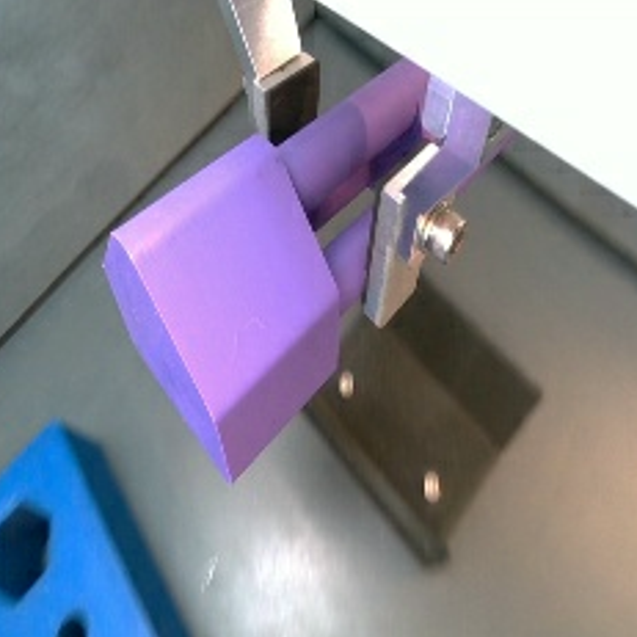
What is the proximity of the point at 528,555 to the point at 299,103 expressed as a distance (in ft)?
0.807

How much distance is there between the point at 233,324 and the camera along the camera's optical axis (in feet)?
0.347

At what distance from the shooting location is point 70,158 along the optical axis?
354 mm

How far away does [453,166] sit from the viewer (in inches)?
4.51

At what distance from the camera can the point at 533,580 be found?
10.39 inches

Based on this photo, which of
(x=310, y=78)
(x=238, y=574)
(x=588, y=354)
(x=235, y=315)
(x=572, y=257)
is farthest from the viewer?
(x=572, y=257)

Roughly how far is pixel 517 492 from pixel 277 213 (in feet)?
0.790

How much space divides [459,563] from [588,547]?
0.259 ft

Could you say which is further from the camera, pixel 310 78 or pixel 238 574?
pixel 238 574

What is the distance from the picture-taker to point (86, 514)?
0.253m

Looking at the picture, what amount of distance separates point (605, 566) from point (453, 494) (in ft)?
0.306

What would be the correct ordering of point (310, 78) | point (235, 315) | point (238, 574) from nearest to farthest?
point (235, 315)
point (310, 78)
point (238, 574)

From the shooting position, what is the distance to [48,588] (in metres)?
0.241

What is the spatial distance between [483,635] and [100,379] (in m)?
0.304

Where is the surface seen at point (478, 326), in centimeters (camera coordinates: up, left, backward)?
(-0.5, -11.7, -32.0)

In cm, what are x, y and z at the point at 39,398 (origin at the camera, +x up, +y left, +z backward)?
(-4.8, 22.4, -33.7)

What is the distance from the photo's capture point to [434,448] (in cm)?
28.8

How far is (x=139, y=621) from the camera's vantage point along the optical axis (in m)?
0.231

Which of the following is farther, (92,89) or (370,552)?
(92,89)

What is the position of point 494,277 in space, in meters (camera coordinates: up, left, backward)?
(0.023, -0.134, -0.331)

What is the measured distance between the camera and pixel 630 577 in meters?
0.260

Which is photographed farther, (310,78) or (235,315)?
(310,78)

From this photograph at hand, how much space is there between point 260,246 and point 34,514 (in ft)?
0.857
